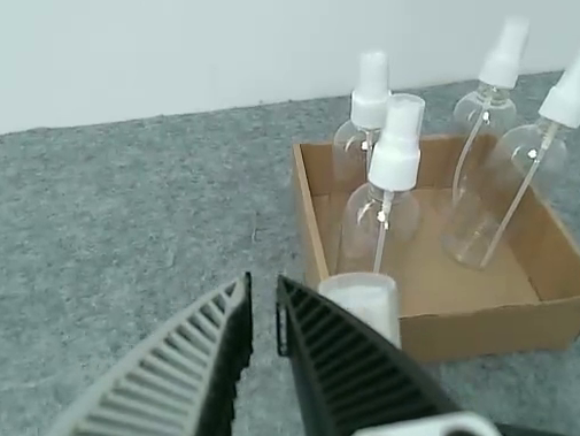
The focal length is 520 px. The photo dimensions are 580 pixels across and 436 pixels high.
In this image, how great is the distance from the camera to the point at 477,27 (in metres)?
0.510

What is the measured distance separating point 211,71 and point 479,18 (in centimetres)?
26.9

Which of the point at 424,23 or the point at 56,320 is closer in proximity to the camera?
the point at 56,320

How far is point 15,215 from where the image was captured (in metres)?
0.377

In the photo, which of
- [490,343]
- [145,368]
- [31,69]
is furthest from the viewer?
[31,69]

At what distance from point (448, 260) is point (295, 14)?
26.8 cm

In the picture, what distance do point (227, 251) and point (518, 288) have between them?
194 millimetres

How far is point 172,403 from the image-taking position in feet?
0.285

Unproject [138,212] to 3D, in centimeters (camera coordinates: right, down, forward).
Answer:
(-11.1, -0.4, 38.3)

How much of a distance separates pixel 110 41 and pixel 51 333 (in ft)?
0.848

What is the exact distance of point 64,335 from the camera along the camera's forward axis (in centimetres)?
30.7

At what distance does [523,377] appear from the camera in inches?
10.98

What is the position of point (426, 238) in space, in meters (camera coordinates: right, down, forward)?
(0.099, 0.015, 0.373)

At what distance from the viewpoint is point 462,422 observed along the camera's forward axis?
7.7 cm

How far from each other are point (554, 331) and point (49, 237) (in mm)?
324

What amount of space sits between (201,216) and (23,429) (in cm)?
16.9

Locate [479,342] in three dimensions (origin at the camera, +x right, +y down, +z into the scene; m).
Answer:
(0.103, 0.067, 0.280)

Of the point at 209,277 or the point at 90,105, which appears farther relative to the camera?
the point at 90,105

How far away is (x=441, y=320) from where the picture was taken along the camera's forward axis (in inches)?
10.42

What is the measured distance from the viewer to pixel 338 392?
9.0cm

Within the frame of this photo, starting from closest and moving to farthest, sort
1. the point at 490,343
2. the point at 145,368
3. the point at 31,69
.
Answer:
the point at 145,368 → the point at 490,343 → the point at 31,69

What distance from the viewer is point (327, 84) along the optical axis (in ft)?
1.689

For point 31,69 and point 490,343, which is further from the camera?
point 31,69
